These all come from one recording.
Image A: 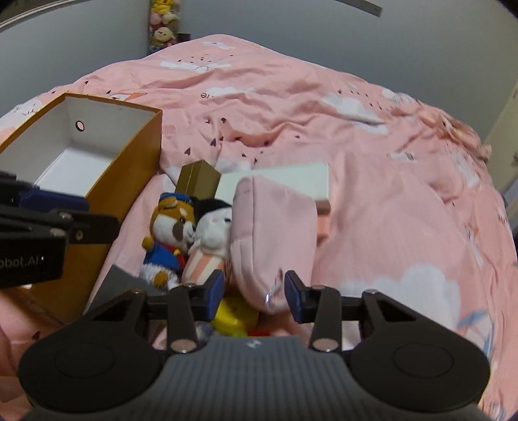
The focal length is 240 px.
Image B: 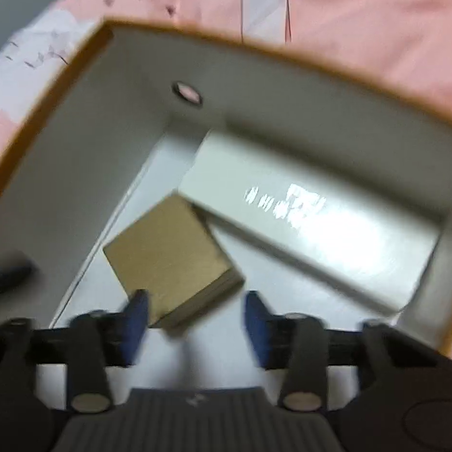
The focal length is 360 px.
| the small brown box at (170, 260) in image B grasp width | 5.7 centimeters |
